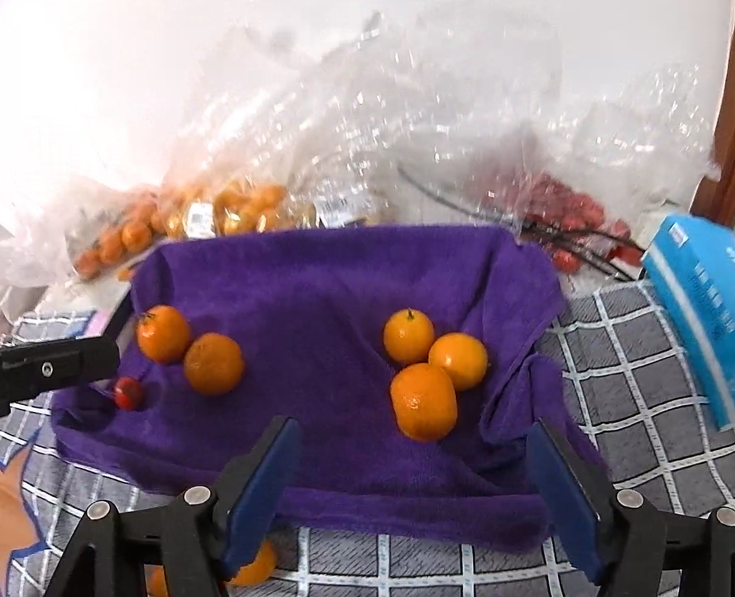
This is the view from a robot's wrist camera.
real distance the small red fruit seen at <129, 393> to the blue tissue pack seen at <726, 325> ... 40.2 centimeters
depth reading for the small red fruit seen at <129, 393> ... 22.2 centimeters
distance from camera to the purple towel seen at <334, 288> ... 28.7 centimeters
